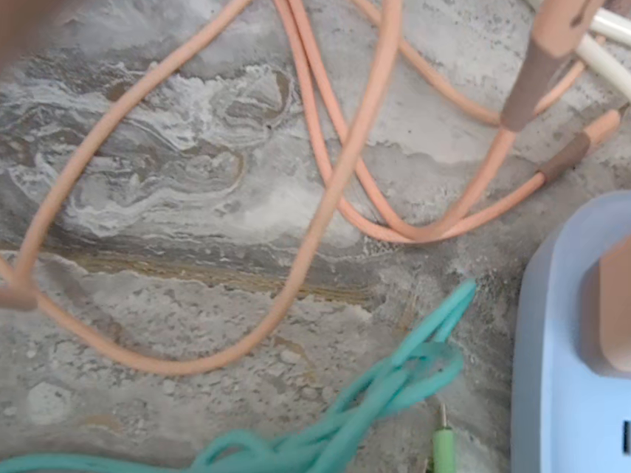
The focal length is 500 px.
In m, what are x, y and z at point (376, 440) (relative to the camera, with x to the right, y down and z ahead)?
(0.017, 0.054, 0.135)

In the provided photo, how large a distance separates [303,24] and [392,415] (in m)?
0.111

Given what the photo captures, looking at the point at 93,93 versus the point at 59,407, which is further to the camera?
the point at 93,93

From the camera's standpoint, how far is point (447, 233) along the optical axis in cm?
14.7

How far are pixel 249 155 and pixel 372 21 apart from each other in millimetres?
55

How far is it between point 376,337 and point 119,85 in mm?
101

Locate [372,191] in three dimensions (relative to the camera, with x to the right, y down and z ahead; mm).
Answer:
(18, -12, 153)

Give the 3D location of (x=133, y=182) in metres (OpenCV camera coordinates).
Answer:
(-0.048, -0.012, 0.164)

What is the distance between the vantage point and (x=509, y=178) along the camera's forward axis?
153mm

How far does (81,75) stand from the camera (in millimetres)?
174

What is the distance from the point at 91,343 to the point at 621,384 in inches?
5.35

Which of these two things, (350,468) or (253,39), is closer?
(350,468)

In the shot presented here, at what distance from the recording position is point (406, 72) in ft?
0.545

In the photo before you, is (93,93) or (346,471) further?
(93,93)

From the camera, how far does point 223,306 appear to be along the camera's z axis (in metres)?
0.151

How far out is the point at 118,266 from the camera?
157 millimetres

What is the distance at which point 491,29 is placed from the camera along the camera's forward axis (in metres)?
0.167

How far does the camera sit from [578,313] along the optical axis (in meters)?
0.110

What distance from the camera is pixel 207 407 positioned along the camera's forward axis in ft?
0.471

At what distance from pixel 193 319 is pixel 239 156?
0.047 meters

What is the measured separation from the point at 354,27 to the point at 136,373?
116 mm
